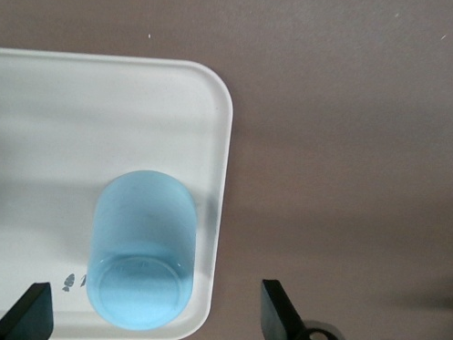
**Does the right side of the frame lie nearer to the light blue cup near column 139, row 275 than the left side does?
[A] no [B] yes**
A

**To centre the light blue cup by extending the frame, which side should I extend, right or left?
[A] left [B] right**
A

